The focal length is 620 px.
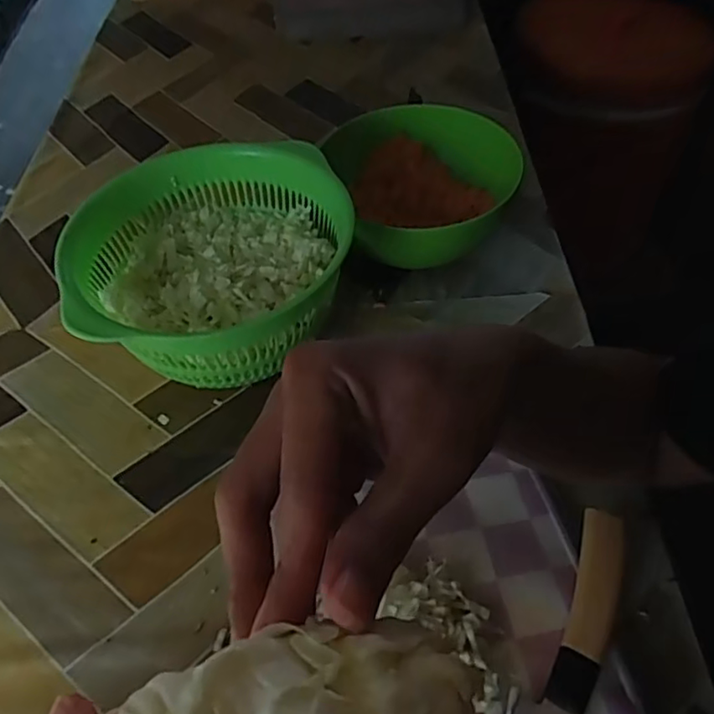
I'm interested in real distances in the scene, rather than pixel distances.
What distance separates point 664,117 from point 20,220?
3.737 feet

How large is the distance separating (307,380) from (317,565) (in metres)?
0.056

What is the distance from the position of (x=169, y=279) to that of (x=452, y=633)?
1.114 feet

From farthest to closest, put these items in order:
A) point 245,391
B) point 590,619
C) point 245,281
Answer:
point 245,391 → point 245,281 → point 590,619

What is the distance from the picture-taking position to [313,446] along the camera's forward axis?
0.616 ft

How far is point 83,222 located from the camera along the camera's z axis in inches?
19.34

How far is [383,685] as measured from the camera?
15.3cm

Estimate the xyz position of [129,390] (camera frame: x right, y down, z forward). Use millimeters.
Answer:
(-194, 29, 530)

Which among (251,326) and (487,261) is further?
(487,261)

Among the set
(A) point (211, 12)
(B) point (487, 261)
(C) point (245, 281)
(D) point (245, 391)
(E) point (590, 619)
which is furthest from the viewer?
(A) point (211, 12)

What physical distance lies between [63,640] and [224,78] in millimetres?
690

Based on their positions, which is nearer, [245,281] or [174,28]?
[245,281]

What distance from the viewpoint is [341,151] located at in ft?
1.921

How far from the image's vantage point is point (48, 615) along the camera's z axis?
41.8cm

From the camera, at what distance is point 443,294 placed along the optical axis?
57.9 cm

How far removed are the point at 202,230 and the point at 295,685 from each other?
0.458m

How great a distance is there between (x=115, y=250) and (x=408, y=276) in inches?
10.28

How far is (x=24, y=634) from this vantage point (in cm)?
41.1

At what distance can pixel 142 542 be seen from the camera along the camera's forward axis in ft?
1.466

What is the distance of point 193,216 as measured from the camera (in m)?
0.556

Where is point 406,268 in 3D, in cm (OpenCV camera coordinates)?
(4.6, -8.3, 58.2)

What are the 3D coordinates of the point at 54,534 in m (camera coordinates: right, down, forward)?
(-0.221, 0.130, 0.455)

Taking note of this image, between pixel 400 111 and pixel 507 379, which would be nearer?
pixel 507 379
